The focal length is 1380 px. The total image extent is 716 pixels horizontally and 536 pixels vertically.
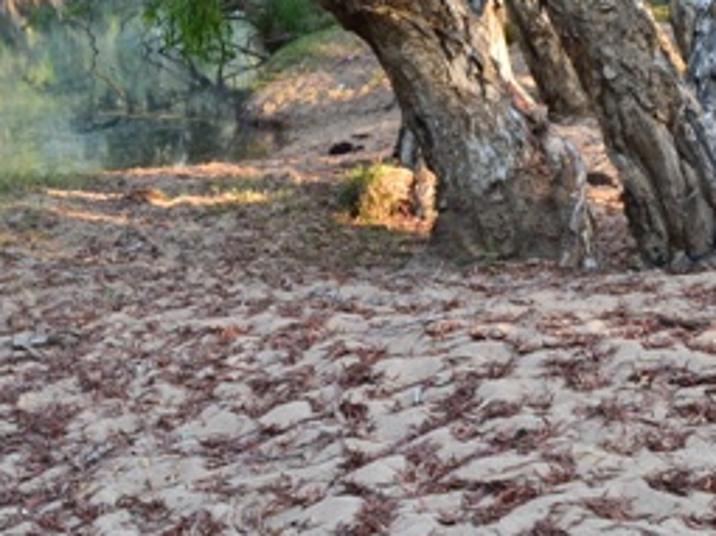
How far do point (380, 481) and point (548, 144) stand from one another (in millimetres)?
3387

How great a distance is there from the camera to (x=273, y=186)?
1104 cm

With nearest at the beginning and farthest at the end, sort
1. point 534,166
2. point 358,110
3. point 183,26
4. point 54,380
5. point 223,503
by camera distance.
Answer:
point 223,503
point 54,380
point 534,166
point 183,26
point 358,110

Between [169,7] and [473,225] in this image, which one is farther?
[169,7]

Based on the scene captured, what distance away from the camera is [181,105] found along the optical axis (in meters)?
21.6

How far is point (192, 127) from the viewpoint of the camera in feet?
63.6

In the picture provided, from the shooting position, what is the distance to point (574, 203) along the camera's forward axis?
7.10m

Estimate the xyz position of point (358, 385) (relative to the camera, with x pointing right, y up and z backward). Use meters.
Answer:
(0.00, -0.42, -5.05)

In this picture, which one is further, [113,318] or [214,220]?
[214,220]

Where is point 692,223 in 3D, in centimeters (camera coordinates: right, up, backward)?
(160, 22, -655)

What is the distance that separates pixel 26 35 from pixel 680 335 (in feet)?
114

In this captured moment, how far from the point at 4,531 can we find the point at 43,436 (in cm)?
84

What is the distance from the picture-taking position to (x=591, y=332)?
16.8 feet

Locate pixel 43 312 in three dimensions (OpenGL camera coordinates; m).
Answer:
(-1.58, -0.22, -7.10)

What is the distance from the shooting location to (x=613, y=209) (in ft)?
28.3

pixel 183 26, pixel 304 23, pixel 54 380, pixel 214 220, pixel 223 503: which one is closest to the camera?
pixel 223 503

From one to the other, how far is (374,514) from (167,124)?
53.3ft

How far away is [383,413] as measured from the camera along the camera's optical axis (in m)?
4.73

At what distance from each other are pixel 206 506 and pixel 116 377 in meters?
1.62

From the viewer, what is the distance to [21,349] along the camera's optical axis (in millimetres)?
6461

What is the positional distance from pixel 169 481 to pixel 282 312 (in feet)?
6.04

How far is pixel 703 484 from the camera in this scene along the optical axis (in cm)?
375

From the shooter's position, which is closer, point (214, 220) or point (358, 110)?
point (214, 220)
